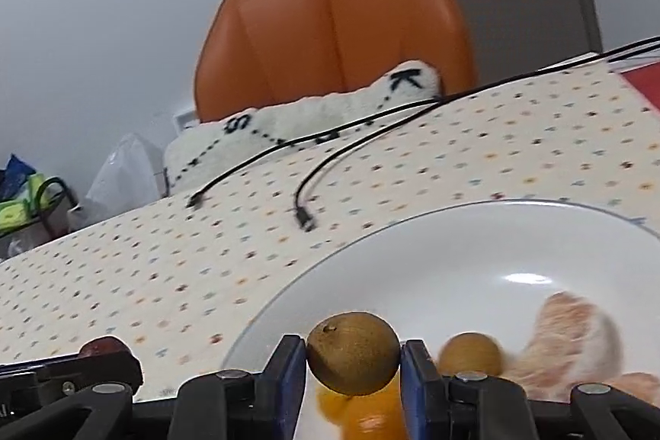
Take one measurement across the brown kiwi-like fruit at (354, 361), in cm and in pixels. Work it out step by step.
Real size: about 2.1 cm
Opposite edges: (350, 312), (357, 396)
Apparent size = sqrt((357 - 350)^2 + (396 - 312)^2) = 84 px
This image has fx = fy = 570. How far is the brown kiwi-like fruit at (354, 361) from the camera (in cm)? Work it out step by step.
Depth = focal length * real size / apparent size = 570 * 2.1 / 84 = 14.2 cm
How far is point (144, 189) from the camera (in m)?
1.64
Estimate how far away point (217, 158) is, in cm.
85.6
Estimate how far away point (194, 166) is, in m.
0.87
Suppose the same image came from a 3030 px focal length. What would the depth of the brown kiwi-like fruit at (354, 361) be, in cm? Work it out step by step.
Depth = focal length * real size / apparent size = 3030 * 2.1 / 84 = 75.8 cm
